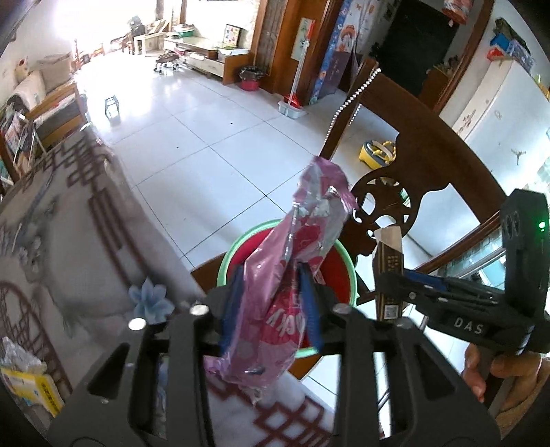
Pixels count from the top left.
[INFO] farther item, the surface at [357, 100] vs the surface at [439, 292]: The surface at [357, 100].
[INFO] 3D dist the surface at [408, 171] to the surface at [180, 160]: 138.0 cm.
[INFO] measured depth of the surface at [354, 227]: 51.1 cm.
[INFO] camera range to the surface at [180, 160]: 134.5 cm.
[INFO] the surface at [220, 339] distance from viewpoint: 6.6 cm.
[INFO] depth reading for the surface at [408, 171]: 36.1 cm.
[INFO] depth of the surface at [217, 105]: 181.8 cm.
